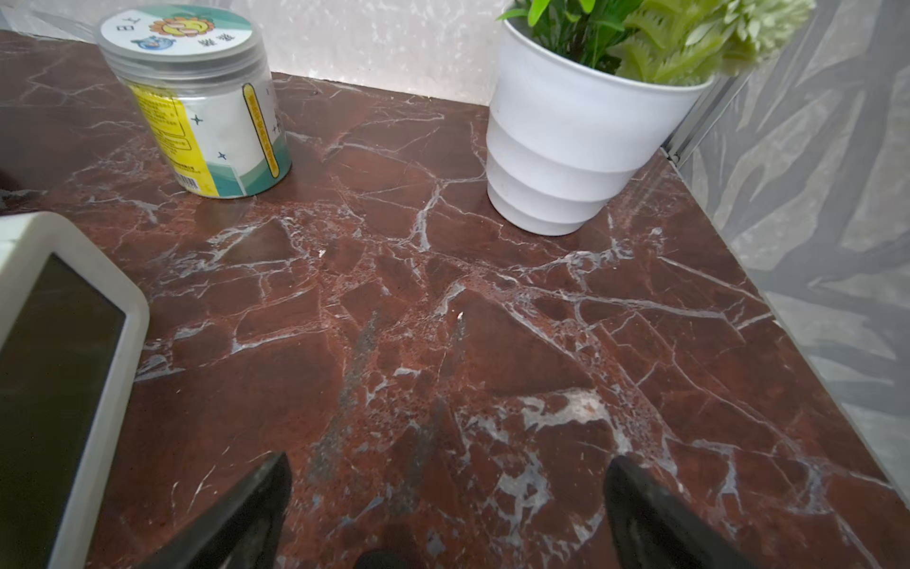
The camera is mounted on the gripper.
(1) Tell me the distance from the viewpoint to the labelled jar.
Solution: About 183 mm.
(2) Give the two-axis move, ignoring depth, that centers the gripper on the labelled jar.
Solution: Left by 144 mm / up by 96 mm.
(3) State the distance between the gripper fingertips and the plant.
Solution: About 174 mm.
